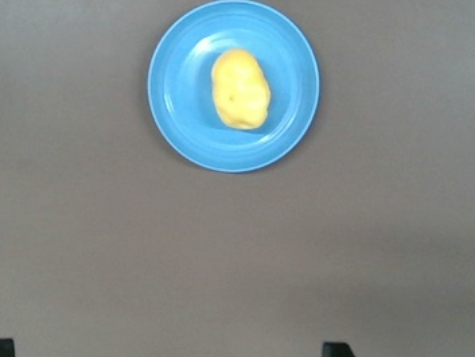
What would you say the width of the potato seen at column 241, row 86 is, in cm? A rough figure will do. 6
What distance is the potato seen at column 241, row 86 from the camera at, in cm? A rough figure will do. 57
